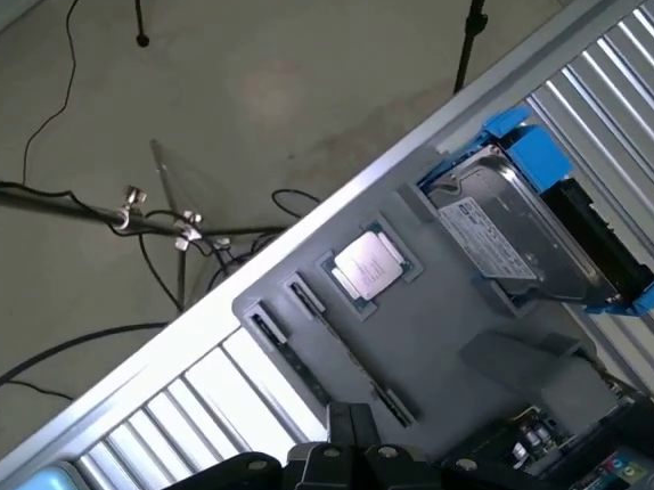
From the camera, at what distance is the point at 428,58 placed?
127.7 cm

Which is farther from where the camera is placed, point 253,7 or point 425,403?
point 253,7

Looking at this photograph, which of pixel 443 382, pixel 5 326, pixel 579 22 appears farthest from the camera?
pixel 5 326

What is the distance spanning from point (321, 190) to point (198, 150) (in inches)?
14.12

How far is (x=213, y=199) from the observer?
122.4 cm

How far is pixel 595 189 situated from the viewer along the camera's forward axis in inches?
14.72

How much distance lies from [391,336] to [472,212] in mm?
125

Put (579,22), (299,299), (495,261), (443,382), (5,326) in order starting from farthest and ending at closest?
(5,326), (579,22), (443,382), (299,299), (495,261)

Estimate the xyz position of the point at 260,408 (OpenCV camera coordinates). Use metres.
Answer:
(-0.053, 0.131, 0.356)

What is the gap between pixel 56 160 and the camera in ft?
3.964

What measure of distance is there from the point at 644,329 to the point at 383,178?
0.809 ft

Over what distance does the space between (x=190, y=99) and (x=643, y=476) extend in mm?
1241

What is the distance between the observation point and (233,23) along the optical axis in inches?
49.51

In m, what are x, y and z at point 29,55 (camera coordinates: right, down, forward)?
(-0.840, -0.536, 1.228)

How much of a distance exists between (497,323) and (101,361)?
1.155 meters

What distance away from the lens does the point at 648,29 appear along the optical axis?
1.259 feet

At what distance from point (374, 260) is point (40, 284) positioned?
1206 millimetres

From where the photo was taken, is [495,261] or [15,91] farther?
[15,91]

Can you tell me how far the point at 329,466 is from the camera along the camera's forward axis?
0.099m

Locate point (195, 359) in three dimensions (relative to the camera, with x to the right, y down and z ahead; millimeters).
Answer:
(-105, 92, 354)

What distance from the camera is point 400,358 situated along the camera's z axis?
1.151 feet

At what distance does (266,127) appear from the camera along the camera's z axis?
124.8 centimetres
